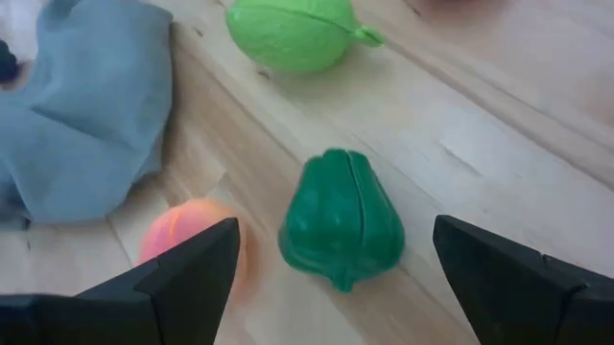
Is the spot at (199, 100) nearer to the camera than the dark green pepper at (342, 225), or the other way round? The dark green pepper at (342, 225), by the look of it.
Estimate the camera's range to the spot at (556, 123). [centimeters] Roughly 13 cm.
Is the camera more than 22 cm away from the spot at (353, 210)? no
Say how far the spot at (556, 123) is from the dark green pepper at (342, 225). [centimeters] About 10 cm, straight-line.
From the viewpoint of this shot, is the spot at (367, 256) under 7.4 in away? yes
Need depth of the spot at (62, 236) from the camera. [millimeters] The depth is 231 mm.
